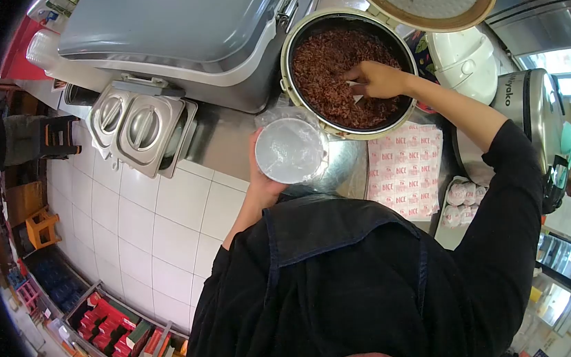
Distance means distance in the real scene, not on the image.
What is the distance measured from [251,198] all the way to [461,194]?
2.072 ft

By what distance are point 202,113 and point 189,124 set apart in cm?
11.7

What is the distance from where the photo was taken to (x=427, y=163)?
529 mm

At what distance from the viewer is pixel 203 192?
1.39m

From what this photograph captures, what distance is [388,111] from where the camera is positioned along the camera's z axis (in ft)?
1.16

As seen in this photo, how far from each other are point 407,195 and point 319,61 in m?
0.44

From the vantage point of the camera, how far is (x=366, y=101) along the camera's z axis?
37.9cm

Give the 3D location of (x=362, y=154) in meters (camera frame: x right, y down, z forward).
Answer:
(0.204, -0.065, 0.535)

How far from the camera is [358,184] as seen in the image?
0.53 meters

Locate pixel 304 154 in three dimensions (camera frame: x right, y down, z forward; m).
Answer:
(0.031, -0.039, 0.336)

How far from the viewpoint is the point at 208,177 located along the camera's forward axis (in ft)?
4.46

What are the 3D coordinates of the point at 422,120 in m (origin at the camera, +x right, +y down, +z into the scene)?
(0.420, -0.182, 0.537)

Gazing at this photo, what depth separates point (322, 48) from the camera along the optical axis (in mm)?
374

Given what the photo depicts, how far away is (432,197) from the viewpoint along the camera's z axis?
0.54 metres

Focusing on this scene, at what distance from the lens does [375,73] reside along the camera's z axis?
0.28m
